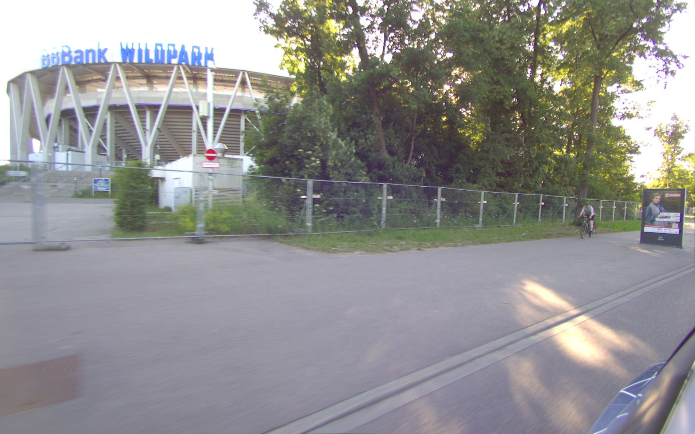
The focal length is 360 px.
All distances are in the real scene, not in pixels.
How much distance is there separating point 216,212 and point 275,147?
3663mm

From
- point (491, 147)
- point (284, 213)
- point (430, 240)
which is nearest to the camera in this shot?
point (284, 213)

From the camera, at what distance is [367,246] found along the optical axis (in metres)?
10.7

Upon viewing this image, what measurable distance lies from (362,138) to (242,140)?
6.21 meters

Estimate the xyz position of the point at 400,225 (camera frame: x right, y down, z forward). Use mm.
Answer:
(2449, 515, 15223)

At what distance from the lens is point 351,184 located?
14.7 meters

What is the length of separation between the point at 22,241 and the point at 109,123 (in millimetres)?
69443

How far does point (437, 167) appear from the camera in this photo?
24.8m

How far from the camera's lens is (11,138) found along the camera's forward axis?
71651mm

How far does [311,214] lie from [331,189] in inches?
82.3

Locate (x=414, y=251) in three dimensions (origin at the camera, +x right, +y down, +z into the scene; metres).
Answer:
(2.01, 1.04, 10.11)

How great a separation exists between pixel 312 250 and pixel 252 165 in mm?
8023

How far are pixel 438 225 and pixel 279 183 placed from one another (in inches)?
290

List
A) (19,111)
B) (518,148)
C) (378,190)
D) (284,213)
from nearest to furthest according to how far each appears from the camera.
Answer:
(284,213)
(378,190)
(518,148)
(19,111)

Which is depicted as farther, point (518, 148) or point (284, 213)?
point (518, 148)

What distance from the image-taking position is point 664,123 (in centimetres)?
7226

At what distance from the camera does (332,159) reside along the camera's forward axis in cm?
1320

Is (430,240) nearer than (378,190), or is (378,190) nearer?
(430,240)

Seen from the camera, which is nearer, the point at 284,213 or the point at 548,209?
the point at 284,213

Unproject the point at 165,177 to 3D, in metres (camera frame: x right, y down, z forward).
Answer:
(-12.31, -2.39, 24.91)

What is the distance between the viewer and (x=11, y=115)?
70529 mm

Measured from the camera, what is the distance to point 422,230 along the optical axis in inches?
596

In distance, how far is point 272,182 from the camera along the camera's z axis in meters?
14.1
